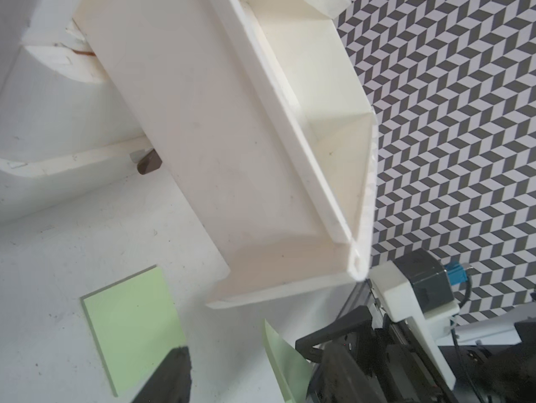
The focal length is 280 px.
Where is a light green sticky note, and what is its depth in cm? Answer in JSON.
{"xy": [132, 315], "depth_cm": 26.4}
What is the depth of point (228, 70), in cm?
10.8
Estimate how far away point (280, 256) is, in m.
0.132
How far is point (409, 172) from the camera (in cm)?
66.5
